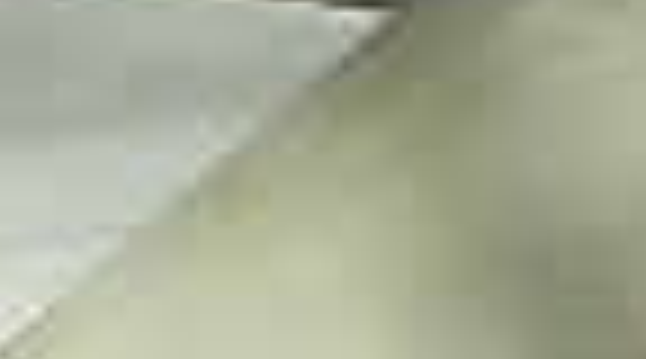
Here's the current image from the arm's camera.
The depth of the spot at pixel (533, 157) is 82.5 cm.
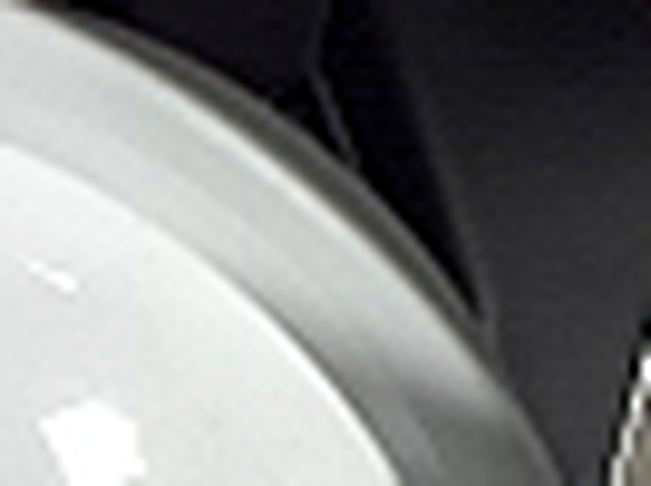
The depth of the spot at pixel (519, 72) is 43.7 cm.
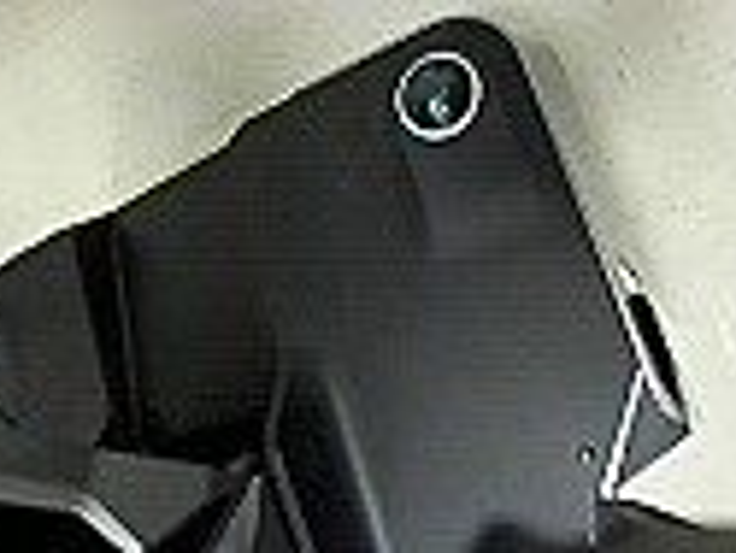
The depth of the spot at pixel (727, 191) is 51.9 cm.
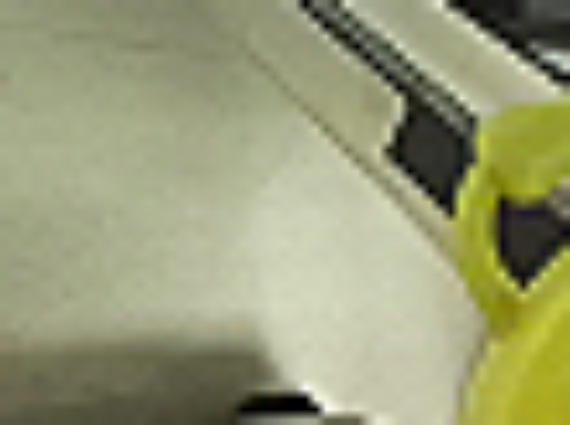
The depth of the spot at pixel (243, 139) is 104.2 cm.
